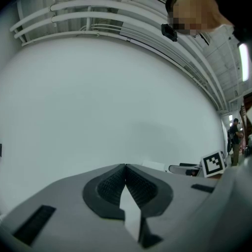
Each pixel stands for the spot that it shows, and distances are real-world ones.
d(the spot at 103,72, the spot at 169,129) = 622 mm
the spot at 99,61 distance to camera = 459 mm
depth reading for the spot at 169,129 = 499 mm
